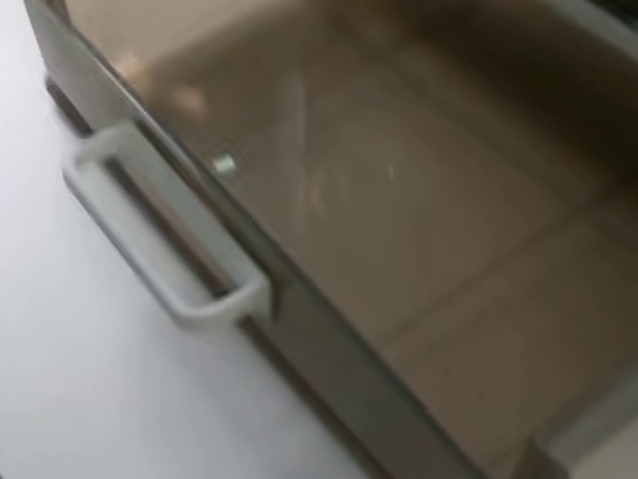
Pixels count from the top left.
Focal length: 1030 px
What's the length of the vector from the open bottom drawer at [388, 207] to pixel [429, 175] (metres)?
The direct distance between the open bottom drawer at [388, 207] and pixel [429, 175] works out to 0.026 metres.
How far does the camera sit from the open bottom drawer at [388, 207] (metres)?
In this image, the depth of the open bottom drawer at [388, 207] is roughly 0.459 metres.
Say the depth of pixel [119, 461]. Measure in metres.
Pixel [119, 461] has a depth from the camera of 0.391 metres.
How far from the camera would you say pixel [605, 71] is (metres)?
From the viewpoint of this photo, pixel [605, 71] is 0.506 metres away.
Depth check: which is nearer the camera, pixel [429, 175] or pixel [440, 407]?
Comparing how far pixel [429, 175] and pixel [440, 407] are from the camera, the nearer is pixel [440, 407].
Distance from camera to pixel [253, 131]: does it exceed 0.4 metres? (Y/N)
Y
